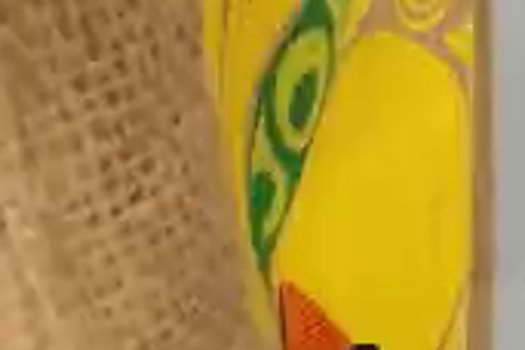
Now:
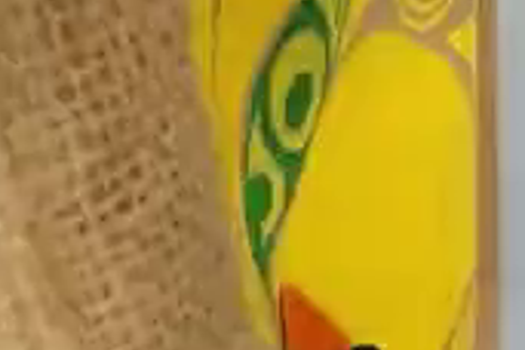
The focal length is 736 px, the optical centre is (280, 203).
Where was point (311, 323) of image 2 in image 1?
moved
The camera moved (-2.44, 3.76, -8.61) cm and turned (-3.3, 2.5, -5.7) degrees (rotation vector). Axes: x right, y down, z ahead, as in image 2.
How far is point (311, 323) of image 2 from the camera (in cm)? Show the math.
Match in image 1: it moved, so can't triangulate
Depth by eye ≈ 17.9 cm
